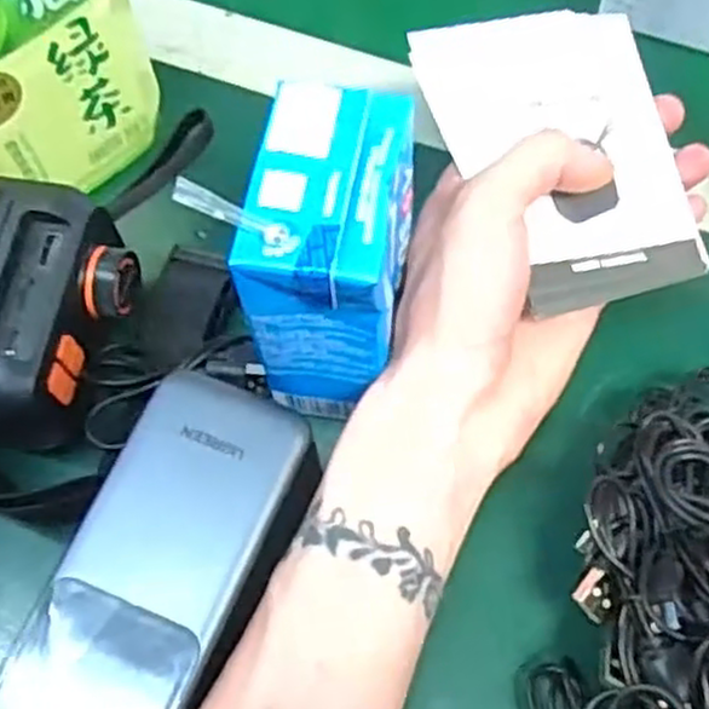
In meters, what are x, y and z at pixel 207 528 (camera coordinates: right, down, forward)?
(-0.045, 0.053, 0.273)

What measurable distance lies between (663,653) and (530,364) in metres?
0.10

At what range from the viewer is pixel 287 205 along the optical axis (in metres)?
0.25

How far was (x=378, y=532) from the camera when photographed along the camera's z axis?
10.53 inches

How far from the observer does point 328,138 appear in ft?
0.84

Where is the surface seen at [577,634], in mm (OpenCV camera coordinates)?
(76, 95, 298)

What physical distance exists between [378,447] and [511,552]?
0.08 metres

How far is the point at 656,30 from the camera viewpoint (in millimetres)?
400

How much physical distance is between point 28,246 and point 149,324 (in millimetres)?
58

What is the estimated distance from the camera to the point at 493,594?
31.4 cm

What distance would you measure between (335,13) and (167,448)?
0.31 m

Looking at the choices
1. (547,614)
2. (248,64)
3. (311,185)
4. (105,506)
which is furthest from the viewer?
(248,64)

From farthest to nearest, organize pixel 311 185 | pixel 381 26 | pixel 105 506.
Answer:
1. pixel 381 26
2. pixel 105 506
3. pixel 311 185

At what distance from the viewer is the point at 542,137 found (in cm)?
29.1

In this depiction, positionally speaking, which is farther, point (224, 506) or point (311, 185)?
point (224, 506)

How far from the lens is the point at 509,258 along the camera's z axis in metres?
0.28

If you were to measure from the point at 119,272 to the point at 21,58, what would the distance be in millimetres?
76

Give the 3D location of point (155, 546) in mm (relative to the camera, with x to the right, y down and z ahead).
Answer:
(-60, 58, 271)

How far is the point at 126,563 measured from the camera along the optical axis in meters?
0.27

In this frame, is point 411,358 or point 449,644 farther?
point 449,644

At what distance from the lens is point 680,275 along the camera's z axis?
31.6 centimetres

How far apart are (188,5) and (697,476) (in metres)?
0.30

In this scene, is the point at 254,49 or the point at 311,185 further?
the point at 254,49
